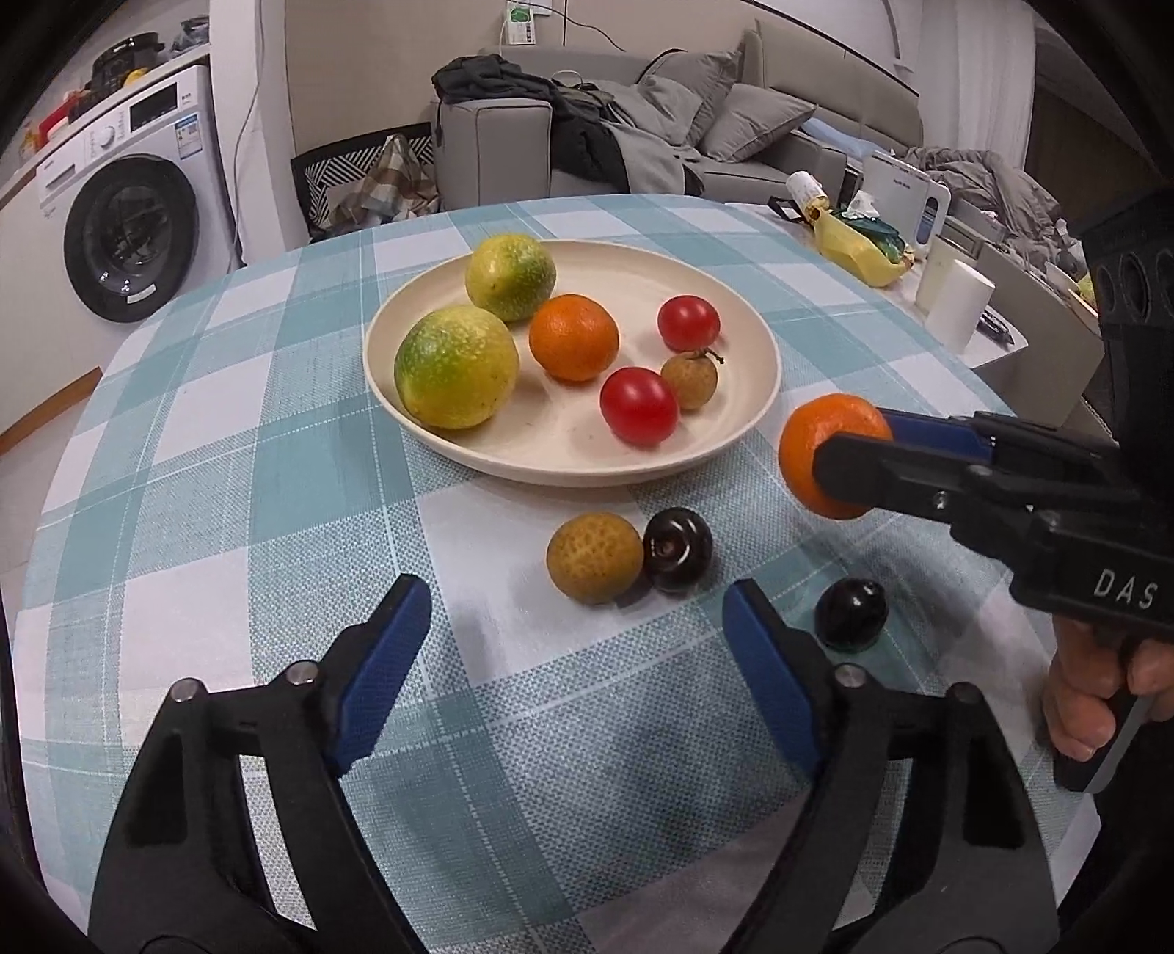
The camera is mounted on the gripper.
Input: Depth check: is the dark plum closer to or farther from the camera than the cream plate at (764,368) is? Answer closer or farther.
Output: closer
Input: For grasp planning: is the width of the brown longan more than 4 centimeters?
Output: No
Input: For the cream plate at (764,368) to reach the brown longan, which vertical direction in the image does it need to move?
Output: down
Input: Which horizontal direction must the cream plate at (764,368) itself travel to be centred in the picture?
Output: left
Input: Tell me whether the dark plum needs to go down or up in the image to reach the cream plate at (764,368).
Output: up
Input: Along the camera's depth axis, is the brown longan closer or farther than the cream plate at (764,368)?
Output: closer
